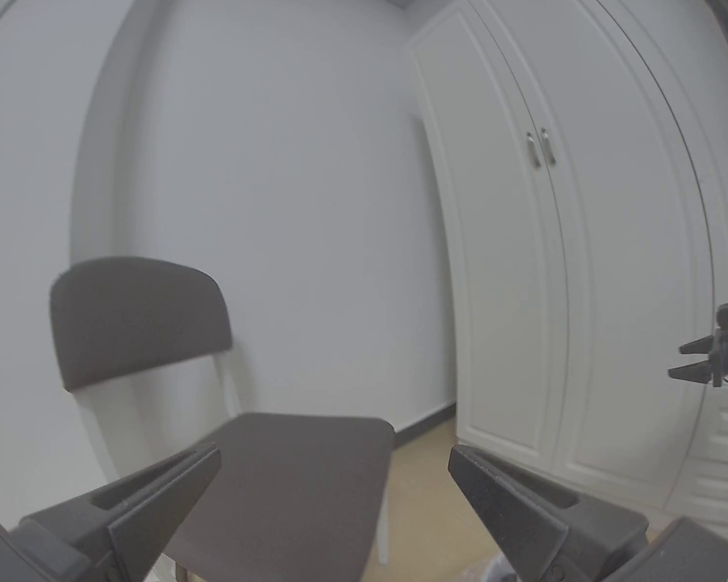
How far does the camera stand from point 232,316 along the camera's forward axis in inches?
26.24

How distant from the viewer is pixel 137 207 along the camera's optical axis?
528 millimetres

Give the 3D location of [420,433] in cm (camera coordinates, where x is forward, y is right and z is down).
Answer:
(106.1, 28.1, 65.4)

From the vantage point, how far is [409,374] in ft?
3.390

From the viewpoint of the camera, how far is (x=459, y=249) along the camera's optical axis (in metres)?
0.885

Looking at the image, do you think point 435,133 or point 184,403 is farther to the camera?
point 435,133

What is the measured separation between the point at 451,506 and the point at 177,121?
151.3 centimetres

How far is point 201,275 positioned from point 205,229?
0.724ft

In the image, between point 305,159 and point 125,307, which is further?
point 305,159

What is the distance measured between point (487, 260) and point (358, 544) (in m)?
0.822

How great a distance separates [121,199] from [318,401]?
0.884 m

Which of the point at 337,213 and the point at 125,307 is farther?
the point at 337,213

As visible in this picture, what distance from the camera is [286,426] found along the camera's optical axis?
1.453 feet

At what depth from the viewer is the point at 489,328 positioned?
804 mm

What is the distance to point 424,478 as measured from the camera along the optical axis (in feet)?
2.553

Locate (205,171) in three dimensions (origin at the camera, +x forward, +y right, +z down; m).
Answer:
(0.647, -0.465, -0.380)

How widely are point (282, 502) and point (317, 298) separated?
2.083ft

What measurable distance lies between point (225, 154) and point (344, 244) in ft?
1.638

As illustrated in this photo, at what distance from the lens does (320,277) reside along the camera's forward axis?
2.747 ft

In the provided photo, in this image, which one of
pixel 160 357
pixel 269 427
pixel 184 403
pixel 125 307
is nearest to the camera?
pixel 125 307

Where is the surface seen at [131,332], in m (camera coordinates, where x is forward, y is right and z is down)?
(0.298, -0.370, 0.056)

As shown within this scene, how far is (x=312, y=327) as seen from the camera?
0.805 m

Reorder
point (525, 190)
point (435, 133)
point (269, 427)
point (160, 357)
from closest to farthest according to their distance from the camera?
point (160, 357)
point (269, 427)
point (525, 190)
point (435, 133)
